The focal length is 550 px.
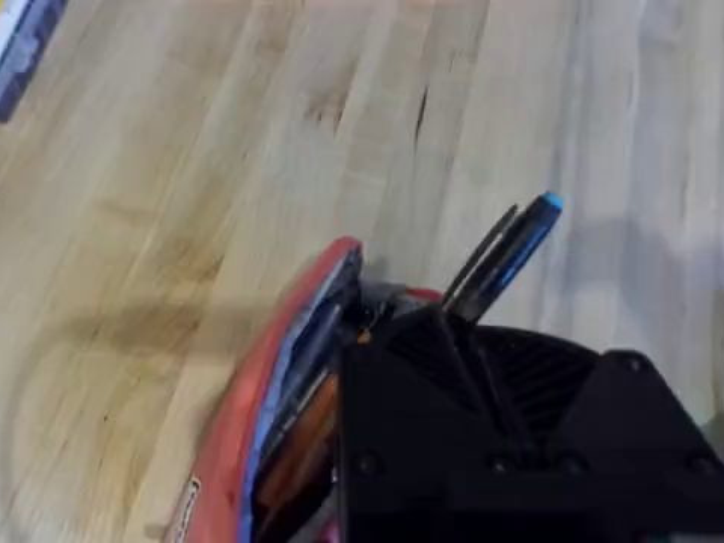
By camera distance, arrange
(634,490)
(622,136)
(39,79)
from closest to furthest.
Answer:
(634,490) → (39,79) → (622,136)

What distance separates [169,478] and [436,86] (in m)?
0.341

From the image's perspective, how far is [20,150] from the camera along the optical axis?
0.345 metres

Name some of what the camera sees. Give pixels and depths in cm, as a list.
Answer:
- pen [509, 258]: 19.1 cm

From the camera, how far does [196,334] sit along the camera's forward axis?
0.340 metres

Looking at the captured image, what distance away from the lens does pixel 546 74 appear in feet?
1.545

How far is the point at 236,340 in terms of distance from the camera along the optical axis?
345 millimetres

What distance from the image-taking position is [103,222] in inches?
13.60

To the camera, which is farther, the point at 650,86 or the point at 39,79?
the point at 650,86

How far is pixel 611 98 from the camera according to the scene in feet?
1.577

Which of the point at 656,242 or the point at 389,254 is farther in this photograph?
the point at 656,242

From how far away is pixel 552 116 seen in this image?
1.509 ft

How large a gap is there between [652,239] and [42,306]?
1.454 feet

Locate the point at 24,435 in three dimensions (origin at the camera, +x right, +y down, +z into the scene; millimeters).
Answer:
(-191, 93, 300)

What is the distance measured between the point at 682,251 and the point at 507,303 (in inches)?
6.46

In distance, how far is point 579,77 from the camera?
18.86 inches

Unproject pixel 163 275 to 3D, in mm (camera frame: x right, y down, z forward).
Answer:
(-127, 2, 345)

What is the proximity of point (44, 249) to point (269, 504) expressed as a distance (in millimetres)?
207
